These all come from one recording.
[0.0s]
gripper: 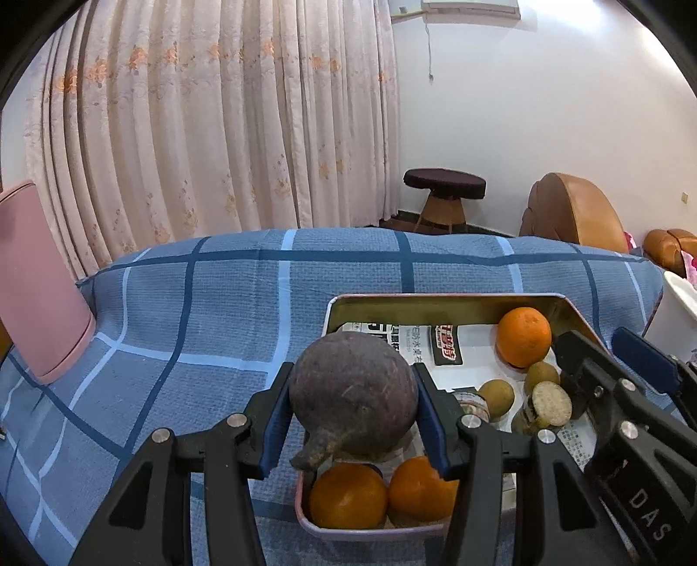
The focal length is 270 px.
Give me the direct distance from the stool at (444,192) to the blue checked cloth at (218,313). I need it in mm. 1846 mm
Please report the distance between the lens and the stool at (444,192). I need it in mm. 1705 mm
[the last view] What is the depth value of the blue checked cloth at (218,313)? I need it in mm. 225 mm
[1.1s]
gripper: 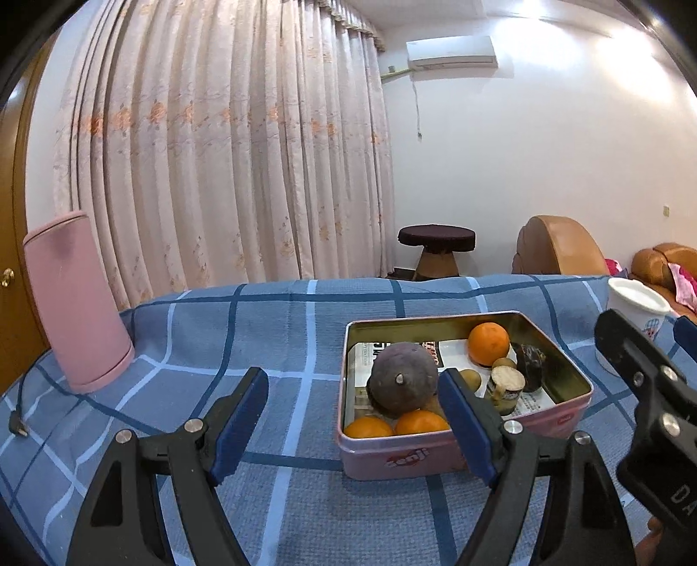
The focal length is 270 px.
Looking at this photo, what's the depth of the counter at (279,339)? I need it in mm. 305 mm
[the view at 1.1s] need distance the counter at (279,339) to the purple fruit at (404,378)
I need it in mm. 177 mm
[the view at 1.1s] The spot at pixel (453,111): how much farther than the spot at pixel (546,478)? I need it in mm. 1716 mm
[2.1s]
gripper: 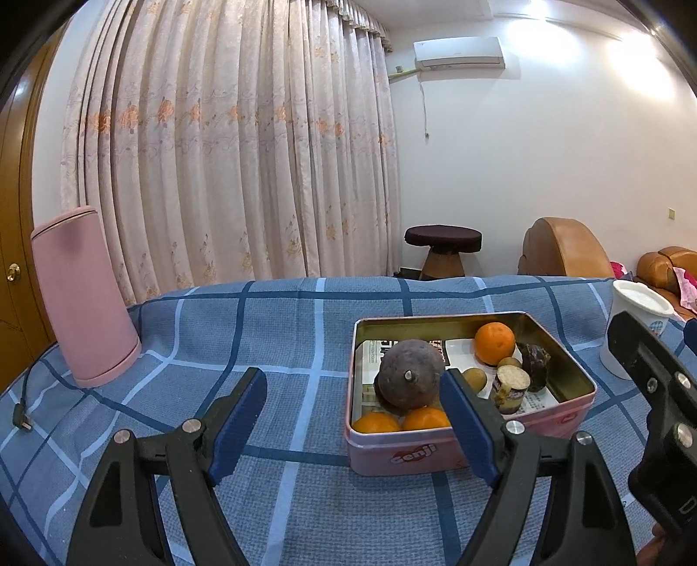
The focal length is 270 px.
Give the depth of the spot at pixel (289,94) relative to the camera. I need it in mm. 1121 mm
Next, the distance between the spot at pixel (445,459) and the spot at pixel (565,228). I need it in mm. 1387 mm
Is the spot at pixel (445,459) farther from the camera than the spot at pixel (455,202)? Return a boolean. False
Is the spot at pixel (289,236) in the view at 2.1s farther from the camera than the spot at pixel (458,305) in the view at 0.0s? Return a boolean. True
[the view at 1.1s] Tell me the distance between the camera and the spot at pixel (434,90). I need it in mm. 1804 mm
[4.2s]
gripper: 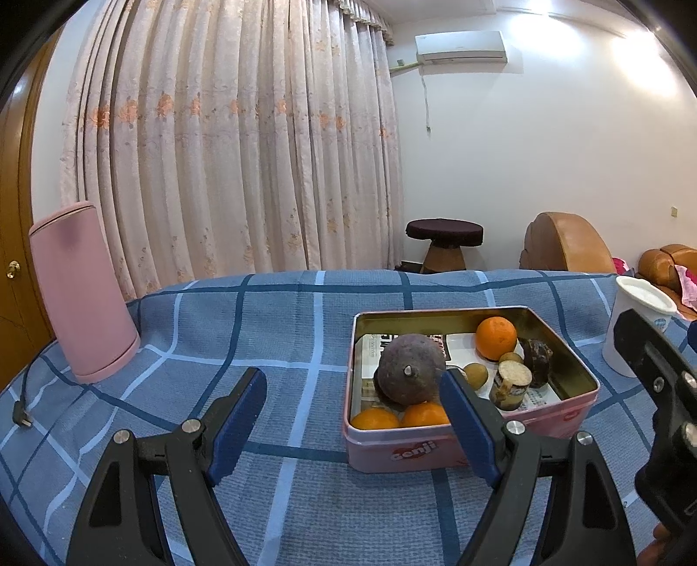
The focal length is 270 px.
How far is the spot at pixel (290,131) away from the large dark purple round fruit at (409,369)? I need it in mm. 1432 mm
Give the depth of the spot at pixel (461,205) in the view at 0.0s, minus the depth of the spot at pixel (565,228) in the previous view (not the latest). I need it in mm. 836 mm
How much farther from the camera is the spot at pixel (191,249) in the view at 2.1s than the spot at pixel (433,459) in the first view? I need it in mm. 875 mm
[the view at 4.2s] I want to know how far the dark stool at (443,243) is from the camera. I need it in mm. 1925 mm
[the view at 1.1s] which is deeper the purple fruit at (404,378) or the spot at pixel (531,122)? The spot at pixel (531,122)
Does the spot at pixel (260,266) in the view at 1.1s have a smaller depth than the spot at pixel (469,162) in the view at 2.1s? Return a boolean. True
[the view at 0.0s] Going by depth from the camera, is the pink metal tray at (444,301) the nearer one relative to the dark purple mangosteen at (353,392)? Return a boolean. False
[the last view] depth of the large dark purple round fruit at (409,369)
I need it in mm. 177 mm
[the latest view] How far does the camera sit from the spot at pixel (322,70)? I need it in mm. 1221 mm
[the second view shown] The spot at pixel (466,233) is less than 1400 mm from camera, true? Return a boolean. False
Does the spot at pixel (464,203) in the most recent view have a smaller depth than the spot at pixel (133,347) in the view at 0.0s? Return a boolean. False
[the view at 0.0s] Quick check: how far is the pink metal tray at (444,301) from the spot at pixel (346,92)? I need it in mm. 1828 mm
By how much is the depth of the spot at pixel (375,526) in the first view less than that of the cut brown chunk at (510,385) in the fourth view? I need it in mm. 95 mm
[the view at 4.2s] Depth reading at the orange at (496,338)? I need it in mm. 237 mm
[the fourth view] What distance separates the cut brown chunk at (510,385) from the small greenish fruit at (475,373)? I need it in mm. 36 mm
